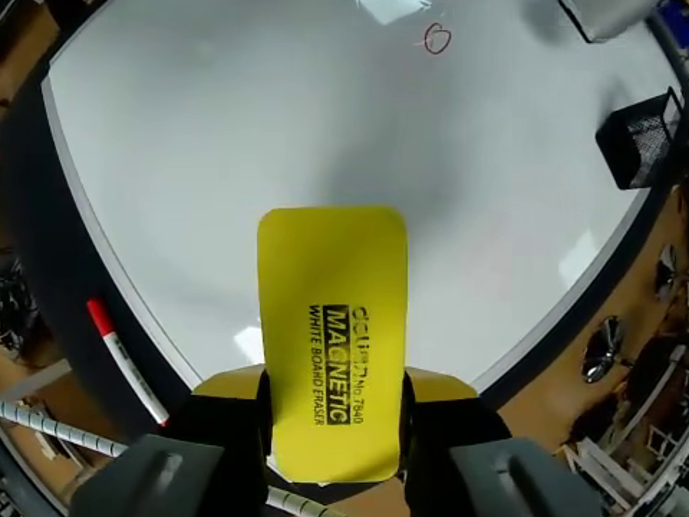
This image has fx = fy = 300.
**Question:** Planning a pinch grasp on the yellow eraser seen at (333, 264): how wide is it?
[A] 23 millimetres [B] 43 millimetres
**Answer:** B

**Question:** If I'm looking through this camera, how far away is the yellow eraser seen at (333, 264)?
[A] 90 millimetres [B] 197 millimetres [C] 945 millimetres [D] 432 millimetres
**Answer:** A

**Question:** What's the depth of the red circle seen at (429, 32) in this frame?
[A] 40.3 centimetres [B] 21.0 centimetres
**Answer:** B

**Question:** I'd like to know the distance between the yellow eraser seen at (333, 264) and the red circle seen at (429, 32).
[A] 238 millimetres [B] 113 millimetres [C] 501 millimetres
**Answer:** A

